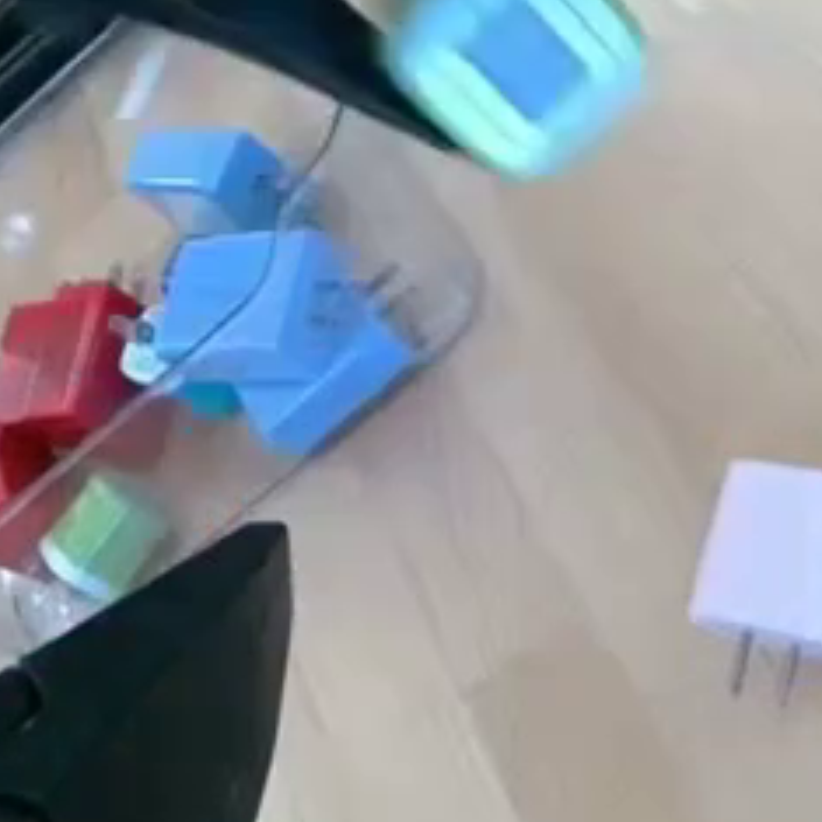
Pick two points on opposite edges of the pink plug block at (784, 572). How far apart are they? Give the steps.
Real size ≈ 4.4 cm
Edge pixels: (768, 637), (810, 471)
Size in the image = √((810 − 768)² + (637 − 471)²) = 171 px
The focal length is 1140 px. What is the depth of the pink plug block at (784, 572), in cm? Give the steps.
Distance = focal length × real size / size in the image = 1140 × 4.4 / 171 = 29.3 cm
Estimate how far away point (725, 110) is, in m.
0.385
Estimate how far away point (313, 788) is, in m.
0.354
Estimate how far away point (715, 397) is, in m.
0.342
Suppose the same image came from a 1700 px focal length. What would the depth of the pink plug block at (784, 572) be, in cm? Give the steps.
Distance = focal length × real size / size in the image = 1700 × 4.4 / 171 = 43.7 cm
